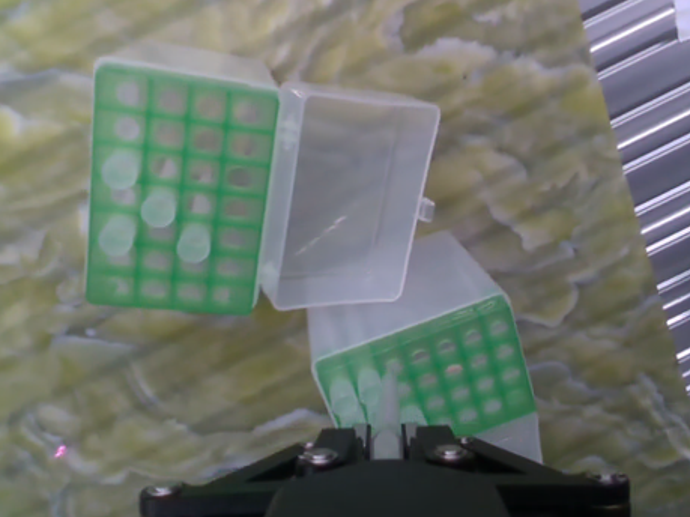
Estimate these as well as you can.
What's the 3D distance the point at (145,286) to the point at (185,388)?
About 7.9 inches
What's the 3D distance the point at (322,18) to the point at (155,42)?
About 4.2 inches
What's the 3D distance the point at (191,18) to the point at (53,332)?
About 9.6 inches
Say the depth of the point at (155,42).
About 17.2 inches
